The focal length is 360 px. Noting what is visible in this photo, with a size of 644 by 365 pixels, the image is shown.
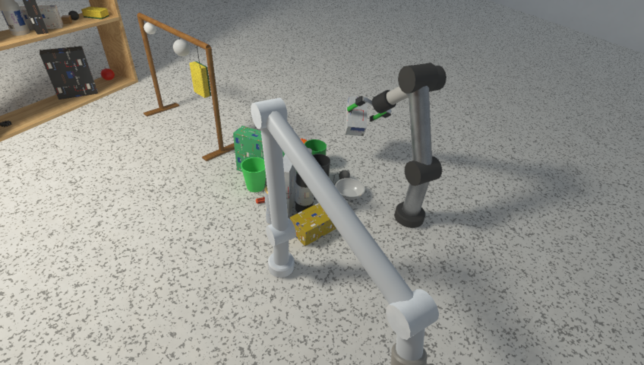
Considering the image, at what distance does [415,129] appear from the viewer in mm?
1015

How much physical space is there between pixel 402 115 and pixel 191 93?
41.96 inches

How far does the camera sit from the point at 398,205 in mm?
1186

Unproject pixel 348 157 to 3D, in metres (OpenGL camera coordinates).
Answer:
(0.107, 0.104, -1.454)

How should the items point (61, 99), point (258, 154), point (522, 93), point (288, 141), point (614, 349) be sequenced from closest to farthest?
point (288, 141), point (614, 349), point (258, 154), point (61, 99), point (522, 93)

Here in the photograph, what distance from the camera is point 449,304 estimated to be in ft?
3.10

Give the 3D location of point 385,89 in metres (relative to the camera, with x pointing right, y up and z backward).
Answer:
(0.356, 0.523, -2.007)

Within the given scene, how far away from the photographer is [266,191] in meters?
1.05

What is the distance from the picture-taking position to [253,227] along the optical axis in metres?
1.11

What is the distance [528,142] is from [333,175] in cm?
96.7

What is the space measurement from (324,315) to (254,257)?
0.867 ft

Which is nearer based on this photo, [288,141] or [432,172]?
[288,141]

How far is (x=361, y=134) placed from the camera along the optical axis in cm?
133.9

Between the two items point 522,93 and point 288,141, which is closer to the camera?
point 288,141

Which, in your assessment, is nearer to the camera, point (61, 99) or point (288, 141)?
point (288, 141)

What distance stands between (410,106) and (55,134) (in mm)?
1394

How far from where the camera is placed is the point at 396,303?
541 mm

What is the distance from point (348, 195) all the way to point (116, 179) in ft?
2.67

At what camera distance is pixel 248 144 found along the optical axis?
123.5cm

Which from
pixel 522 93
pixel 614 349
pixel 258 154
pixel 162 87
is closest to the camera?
pixel 614 349

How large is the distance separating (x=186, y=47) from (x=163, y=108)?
1.540 ft

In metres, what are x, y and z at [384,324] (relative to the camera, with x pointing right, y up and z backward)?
(0.156, -0.352, -0.887)

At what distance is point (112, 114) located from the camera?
159.4 centimetres
